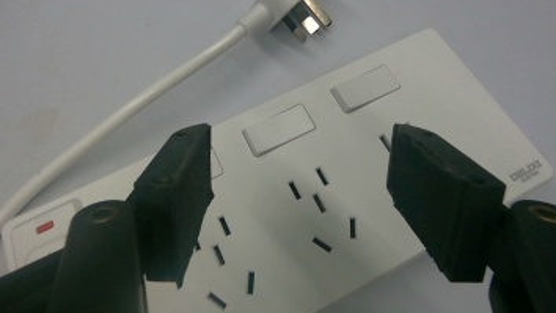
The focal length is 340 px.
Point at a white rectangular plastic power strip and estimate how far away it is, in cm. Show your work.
Position in the image: (305, 233)
Edge pixels: (271, 99), (372, 279)
Span in the image = √((372 - 271)² + (279 - 99)²) = 206 px
Actual span ≈ 8.3 cm
Depth = focal length · actual span / span in the image = 340 · 8.3 / 206 = 13.7 cm
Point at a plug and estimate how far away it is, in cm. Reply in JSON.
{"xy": [285, 3], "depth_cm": 16.9}
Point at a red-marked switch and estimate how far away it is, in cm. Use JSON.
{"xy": [49, 225], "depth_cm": 13.6}
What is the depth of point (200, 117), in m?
0.181
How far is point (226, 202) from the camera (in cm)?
13.8
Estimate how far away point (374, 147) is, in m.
0.144
